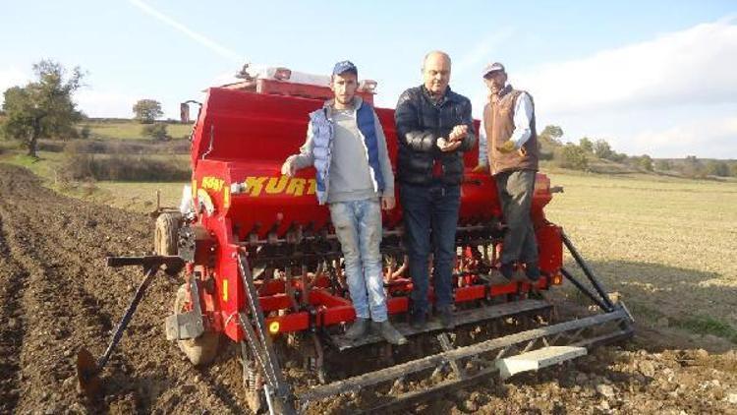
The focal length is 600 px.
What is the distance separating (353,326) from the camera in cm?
444

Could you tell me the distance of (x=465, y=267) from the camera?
653cm

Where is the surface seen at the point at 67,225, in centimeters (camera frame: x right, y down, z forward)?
(-691, 42, 1380)

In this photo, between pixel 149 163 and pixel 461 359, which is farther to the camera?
pixel 149 163

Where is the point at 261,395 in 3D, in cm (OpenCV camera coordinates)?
(-71, 125, 398)

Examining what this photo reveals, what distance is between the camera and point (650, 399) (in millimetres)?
4203

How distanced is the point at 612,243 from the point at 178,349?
10803 millimetres

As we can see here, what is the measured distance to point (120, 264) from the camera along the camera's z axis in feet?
15.0

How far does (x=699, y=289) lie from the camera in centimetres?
836

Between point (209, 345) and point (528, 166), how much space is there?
3151 millimetres

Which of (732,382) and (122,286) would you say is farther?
(122,286)

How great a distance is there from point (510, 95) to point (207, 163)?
2.69 meters

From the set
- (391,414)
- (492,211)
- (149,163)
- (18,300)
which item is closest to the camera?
(391,414)

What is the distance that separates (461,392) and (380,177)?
1663 millimetres

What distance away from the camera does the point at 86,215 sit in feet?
52.1

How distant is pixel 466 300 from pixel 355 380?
195cm

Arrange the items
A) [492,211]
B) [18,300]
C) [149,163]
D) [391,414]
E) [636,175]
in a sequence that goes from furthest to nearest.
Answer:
[636,175]
[149,163]
[18,300]
[492,211]
[391,414]

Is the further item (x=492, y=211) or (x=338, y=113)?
(x=492, y=211)

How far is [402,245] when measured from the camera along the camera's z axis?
537 centimetres

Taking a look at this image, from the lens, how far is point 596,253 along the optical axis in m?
11.7

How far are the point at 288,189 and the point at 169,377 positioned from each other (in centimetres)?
190

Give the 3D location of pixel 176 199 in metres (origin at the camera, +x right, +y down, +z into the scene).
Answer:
(-7.74, -0.34, 24.23)

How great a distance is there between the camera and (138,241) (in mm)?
11695
